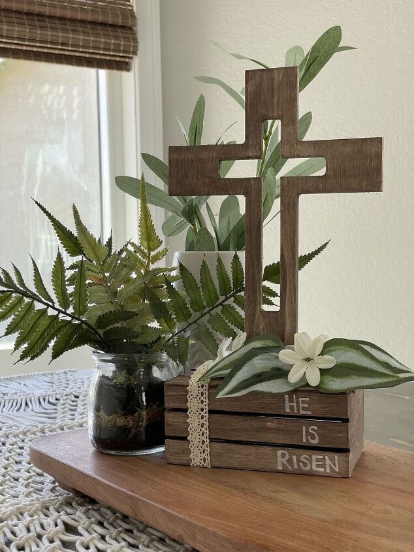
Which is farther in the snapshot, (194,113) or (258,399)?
(194,113)

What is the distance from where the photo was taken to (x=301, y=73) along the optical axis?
884 mm

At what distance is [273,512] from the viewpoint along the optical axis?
1.82ft

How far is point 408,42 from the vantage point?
1.76 metres

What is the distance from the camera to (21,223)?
212 centimetres

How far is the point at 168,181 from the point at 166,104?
1.58 m

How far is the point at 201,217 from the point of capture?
0.96 meters

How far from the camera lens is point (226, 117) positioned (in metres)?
2.21

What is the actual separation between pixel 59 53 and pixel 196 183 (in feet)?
4.84

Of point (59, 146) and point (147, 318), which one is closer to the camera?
point (147, 318)

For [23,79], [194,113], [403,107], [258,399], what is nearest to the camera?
[258,399]

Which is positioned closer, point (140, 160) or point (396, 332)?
point (396, 332)

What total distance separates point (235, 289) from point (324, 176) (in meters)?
0.17

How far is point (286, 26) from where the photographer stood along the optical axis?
2029 mm

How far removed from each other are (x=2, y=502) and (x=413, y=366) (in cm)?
139

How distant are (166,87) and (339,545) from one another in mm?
1984

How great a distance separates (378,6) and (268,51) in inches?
15.4

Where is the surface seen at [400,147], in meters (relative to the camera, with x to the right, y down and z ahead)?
(0.53, -0.35, 1.77)

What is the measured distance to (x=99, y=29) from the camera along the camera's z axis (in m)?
2.05

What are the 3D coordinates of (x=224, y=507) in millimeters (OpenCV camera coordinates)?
(16, 205, 569)

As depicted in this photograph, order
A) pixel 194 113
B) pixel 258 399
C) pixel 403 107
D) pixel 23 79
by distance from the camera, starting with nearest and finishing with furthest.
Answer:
1. pixel 258 399
2. pixel 194 113
3. pixel 403 107
4. pixel 23 79

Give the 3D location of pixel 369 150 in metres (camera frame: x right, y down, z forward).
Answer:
(0.17, -0.13, 0.67)

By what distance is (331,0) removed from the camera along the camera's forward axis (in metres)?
1.92
